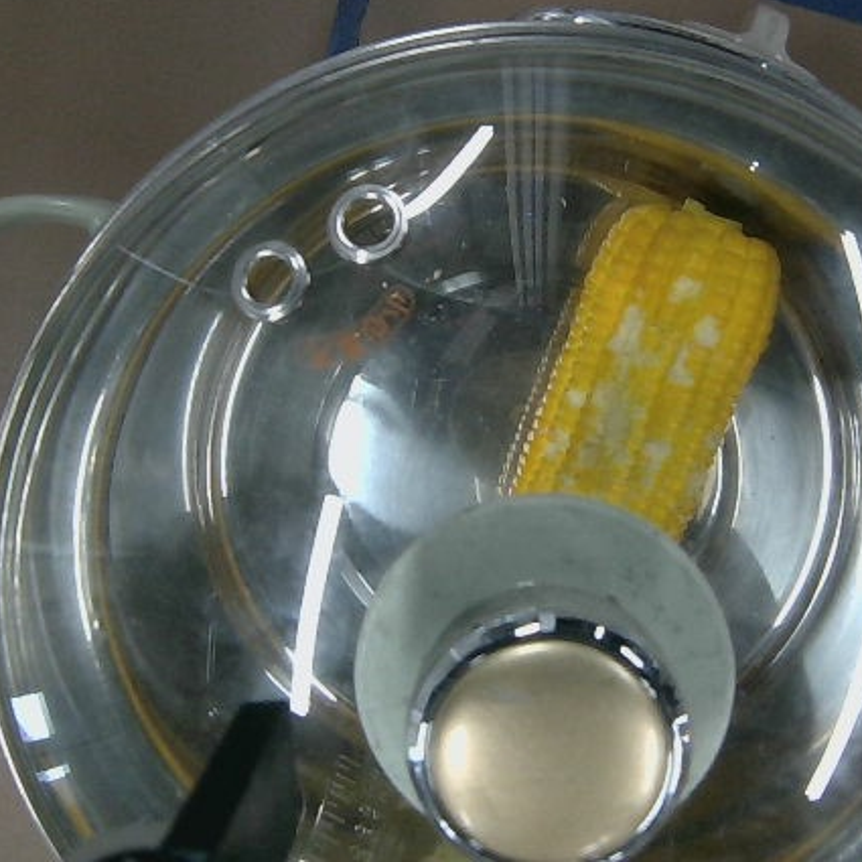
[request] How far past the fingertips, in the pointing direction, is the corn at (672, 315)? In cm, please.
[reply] It's 8.1 cm.
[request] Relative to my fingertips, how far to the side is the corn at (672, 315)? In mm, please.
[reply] About 30 mm right, I think.
